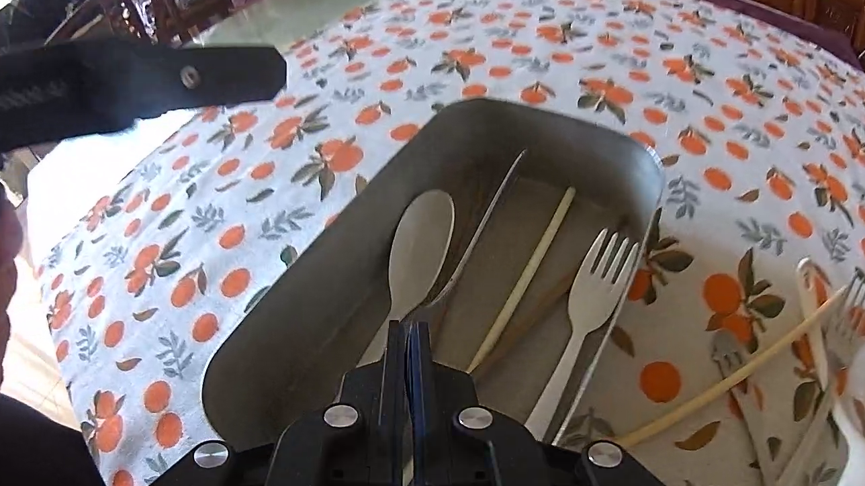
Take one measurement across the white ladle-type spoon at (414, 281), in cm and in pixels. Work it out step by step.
Real span: about 2.4 cm
Edges: (388, 274), (432, 287)
Span in pixels = sqrt((432 - 388)^2 + (287 - 274)^2) = 46 px
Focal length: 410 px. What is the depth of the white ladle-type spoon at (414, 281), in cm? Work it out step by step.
Depth = focal length * real span / span in pixels = 410 * 2.4 / 46 = 21.4 cm
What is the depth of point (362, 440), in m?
0.078
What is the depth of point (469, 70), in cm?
34.9
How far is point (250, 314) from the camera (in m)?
0.154
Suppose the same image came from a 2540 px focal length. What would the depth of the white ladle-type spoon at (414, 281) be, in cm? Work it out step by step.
Depth = focal length * real span / span in pixels = 2540 * 2.4 / 46 = 132.5 cm
